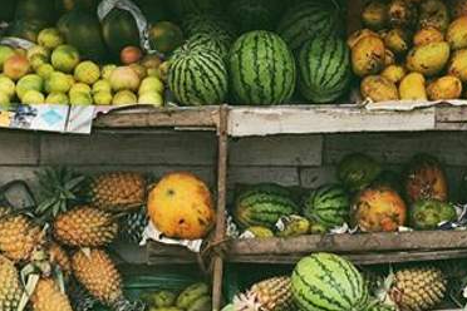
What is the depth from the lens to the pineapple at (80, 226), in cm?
473.0
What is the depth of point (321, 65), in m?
4.531
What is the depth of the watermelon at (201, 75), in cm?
442.2
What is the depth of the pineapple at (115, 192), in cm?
476.6
